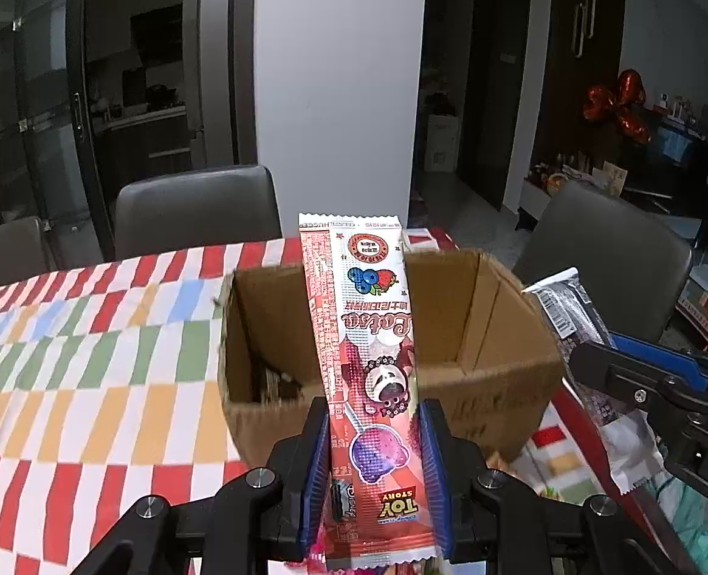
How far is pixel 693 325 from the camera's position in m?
1.367

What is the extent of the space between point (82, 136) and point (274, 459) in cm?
167.9

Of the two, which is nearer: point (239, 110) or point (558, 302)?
point (558, 302)

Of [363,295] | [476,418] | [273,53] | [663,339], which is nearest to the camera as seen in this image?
[363,295]

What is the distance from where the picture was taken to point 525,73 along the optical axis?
2.137 metres

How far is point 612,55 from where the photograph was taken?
5.734 feet

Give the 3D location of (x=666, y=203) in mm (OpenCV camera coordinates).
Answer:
(2619, -778, 2279)

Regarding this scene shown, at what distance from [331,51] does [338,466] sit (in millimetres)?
1353

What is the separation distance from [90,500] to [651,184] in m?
3.538

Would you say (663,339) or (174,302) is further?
(663,339)

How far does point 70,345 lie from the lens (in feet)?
1.404

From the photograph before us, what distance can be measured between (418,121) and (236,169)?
10.142 feet

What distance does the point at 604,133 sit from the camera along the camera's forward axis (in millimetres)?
2032

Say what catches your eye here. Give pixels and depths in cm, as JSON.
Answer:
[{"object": "red candy wrapper", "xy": [374, 388], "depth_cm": 11.0}]

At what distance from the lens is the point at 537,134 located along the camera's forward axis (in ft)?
7.013

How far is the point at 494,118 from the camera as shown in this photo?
8.967ft

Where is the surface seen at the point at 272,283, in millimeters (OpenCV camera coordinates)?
(-68, -3, 308)

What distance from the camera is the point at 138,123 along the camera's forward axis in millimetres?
2732
